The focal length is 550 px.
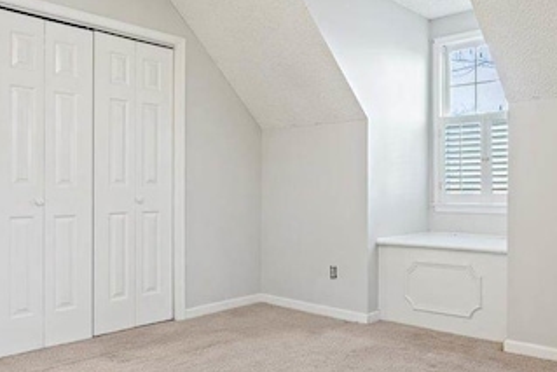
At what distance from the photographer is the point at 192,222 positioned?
14.1 feet

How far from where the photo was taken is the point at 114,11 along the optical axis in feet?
12.7

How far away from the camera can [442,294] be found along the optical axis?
369 centimetres

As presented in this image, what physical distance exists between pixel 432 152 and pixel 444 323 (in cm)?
161

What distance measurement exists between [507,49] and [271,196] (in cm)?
235

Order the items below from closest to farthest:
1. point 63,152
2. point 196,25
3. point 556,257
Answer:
1. point 556,257
2. point 63,152
3. point 196,25

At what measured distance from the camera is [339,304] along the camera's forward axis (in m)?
4.17

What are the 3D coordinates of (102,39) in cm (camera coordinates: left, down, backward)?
(116, -97, -383)

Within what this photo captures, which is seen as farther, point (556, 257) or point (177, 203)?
point (177, 203)

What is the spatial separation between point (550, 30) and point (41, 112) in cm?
295

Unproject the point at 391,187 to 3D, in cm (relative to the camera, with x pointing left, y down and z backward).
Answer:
(-90, 2, -428)

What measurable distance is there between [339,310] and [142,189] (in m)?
1.70

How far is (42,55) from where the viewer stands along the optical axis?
3542mm

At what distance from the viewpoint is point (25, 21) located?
3481 millimetres

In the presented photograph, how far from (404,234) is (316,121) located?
1141 millimetres

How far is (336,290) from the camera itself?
4198 millimetres

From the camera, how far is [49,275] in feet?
11.7

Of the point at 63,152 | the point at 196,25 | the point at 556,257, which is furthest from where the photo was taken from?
the point at 196,25

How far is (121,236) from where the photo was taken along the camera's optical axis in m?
3.91

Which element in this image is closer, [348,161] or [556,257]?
[556,257]

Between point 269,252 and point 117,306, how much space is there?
1362 mm

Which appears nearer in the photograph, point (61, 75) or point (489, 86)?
point (61, 75)

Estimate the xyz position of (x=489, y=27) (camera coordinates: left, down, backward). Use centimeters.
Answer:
(-115, -86, -295)
